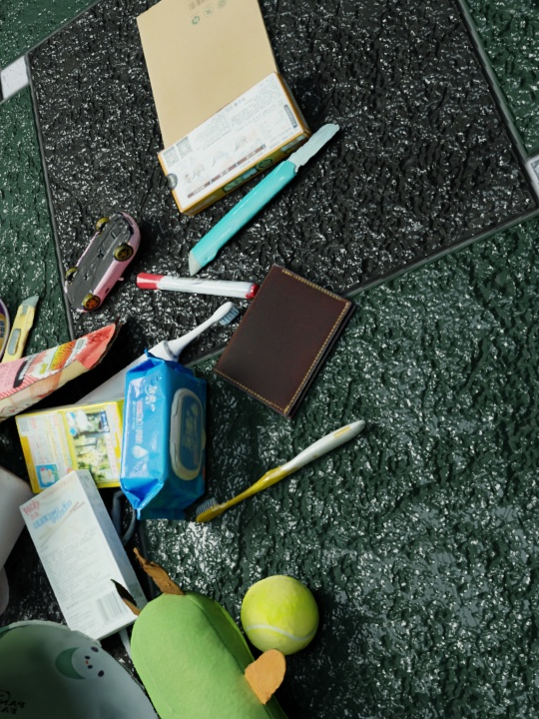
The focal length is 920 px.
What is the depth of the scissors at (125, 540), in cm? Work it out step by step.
Edges: (114, 492), (129, 651)
True size across the view ≈ 16.2 cm
Apparent size = √((129 − 114)² + (651 − 492)²) = 160 px
Distance = focal length × true size ÷ apparent size = 920 × 16.2 ÷ 160 = 93.2 cm
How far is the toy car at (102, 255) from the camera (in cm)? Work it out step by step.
Edges: (130, 215), (72, 308)
True size across the view ≈ 12.0 cm
Apparent size = √((130 − 72)² + (308 − 215)²) = 110 px
Distance = focal length × true size ÷ apparent size = 920 × 12.0 ÷ 110 = 100.4 cm
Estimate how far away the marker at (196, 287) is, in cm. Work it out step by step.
Edges: (135, 280), (257, 291)
True size across the view ≈ 12.4 cm
Apparent size = √((257 − 135)² + (291 − 280)²) = 122 px
Distance = focal length × true size ÷ apparent size = 920 × 12.4 ÷ 122 = 93.5 cm
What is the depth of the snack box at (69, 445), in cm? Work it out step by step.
Edges: (18, 433), (122, 433)
True size across the view ≈ 10.8 cm
Apparent size = 122 − 18 = 104 px
Distance = focal length × true size ÷ apparent size = 920 × 10.8 ÷ 104 = 95.5 cm
